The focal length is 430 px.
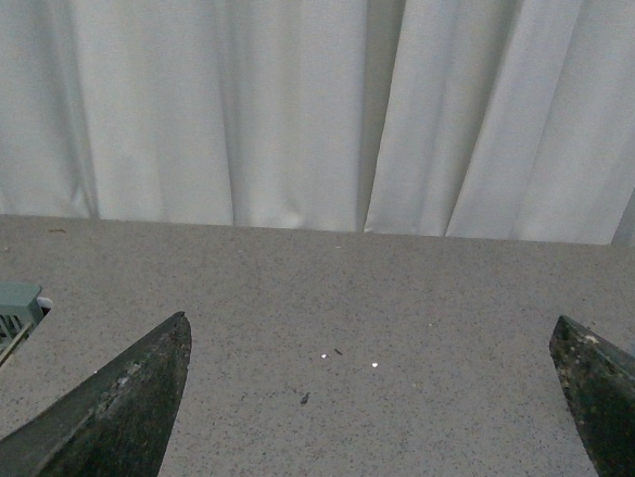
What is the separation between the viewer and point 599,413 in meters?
0.081

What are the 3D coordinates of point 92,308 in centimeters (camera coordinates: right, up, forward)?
(-26.0, -8.1, 50.3)

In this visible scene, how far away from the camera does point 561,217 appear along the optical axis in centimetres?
65.0

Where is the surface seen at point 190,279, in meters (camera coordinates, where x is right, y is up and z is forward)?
(-0.162, -0.053, 0.554)

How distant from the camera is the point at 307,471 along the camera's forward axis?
0.349m

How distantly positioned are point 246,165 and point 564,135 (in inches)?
17.50

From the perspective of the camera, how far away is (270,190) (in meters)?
0.649

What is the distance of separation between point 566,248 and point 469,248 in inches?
6.22

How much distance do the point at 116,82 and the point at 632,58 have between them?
2.120 feet

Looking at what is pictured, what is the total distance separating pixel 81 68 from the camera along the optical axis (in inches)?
21.73

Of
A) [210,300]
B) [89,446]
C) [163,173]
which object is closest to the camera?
[89,446]

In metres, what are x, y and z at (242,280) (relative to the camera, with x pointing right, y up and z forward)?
(-0.096, -0.054, 0.556)

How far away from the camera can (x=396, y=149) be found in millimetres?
588

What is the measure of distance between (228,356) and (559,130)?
0.519 metres

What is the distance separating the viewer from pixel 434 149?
0.602 metres

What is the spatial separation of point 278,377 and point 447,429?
0.546ft

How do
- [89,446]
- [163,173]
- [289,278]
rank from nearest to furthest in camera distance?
1. [89,446]
2. [289,278]
3. [163,173]

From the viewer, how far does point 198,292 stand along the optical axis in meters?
0.532

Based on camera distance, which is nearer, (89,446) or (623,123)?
(89,446)

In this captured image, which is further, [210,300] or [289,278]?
[289,278]

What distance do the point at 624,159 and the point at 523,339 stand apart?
1.037 ft

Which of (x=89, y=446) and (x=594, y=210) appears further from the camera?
(x=594, y=210)

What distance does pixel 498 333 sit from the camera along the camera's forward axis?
1.624 feet
